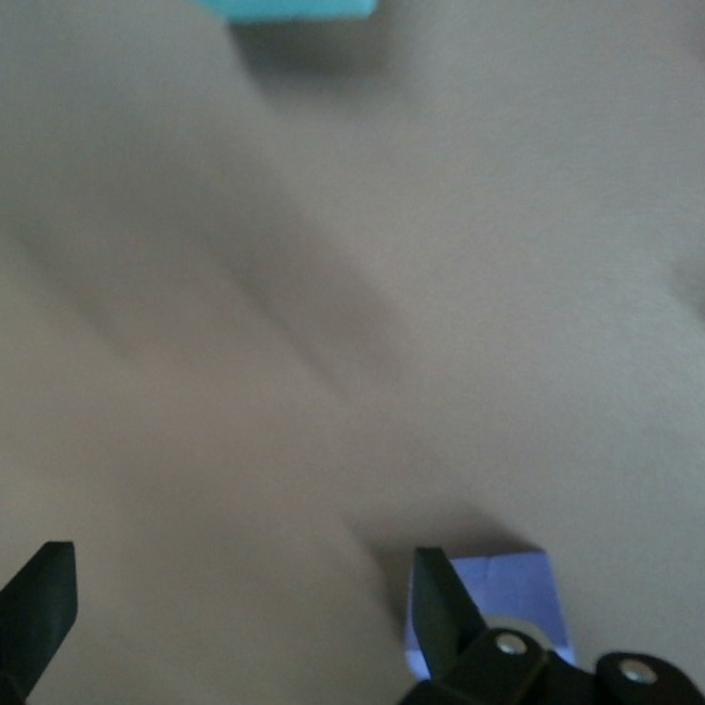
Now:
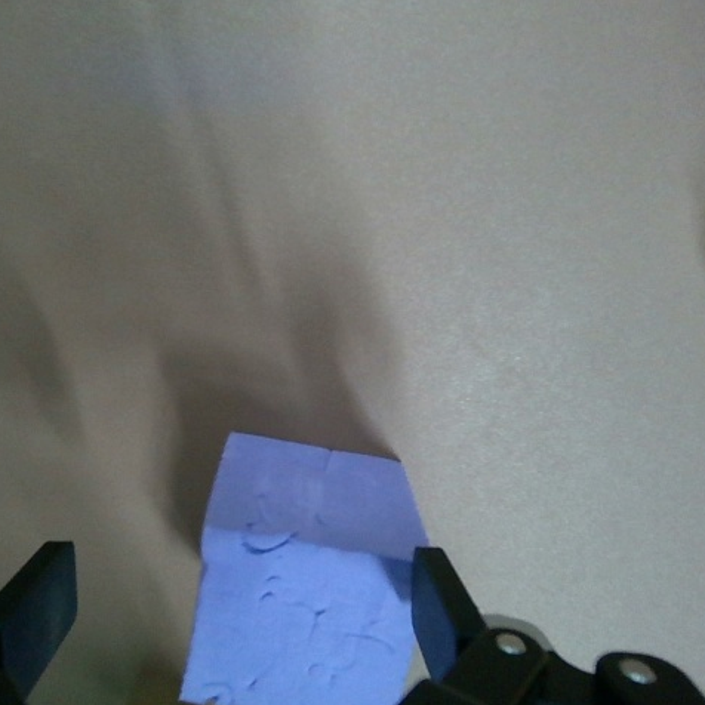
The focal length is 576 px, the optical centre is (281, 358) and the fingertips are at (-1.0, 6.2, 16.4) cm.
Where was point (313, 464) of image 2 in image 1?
[476, 575]
